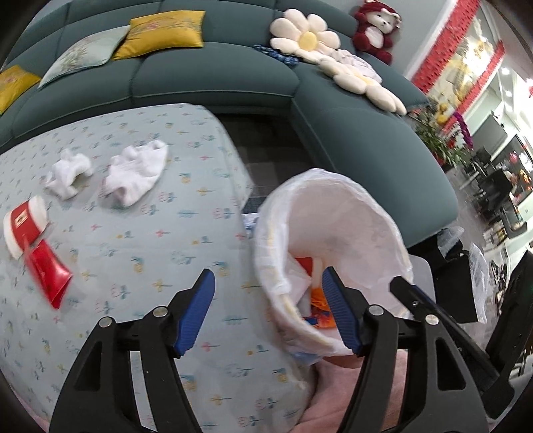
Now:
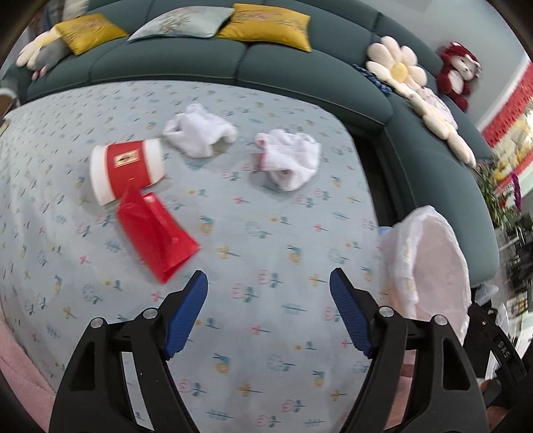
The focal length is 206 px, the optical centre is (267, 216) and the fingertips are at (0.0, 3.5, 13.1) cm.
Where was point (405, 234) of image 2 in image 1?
[266, 213]
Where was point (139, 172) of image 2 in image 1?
[30, 226]
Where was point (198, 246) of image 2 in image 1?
[70, 275]
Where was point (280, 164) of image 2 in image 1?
[114, 184]
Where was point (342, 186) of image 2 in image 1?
[192, 180]
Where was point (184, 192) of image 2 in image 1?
[60, 232]
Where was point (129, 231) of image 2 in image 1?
[34, 274]
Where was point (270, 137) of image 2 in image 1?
[119, 158]
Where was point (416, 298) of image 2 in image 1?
[284, 286]
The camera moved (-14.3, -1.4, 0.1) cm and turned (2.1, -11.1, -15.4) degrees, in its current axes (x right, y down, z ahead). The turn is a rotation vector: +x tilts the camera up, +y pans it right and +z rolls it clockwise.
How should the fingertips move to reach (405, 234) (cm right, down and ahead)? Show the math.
In image 1: (266, 213)
Lens distortion: too large to triangulate
Estimated depth: about 23.1 cm
Right of the camera: about 18.7 cm
Down from the camera: about 2.4 cm
Offset = (right, down, depth) - fingertips = (18.7, 2.4, 23.1) - (0.0, 3.5, 13.1) = (18.7, -1.1, 10.0) cm
Would closing now pinch that exact spot? no
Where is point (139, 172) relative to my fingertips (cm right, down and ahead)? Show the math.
In image 1: (30, 226)
Lens distortion: too large to triangulate
Estimated depth: about 18.9 cm
Right of the camera: about -13.9 cm
Down from the camera: about -4.8 cm
Offset = (right, down, depth) - fingertips = (-13.9, -4.8, 18.9) - (0.0, 3.5, 13.1) = (-13.9, -8.3, 5.8) cm
Would closing now pinch that exact spot? no
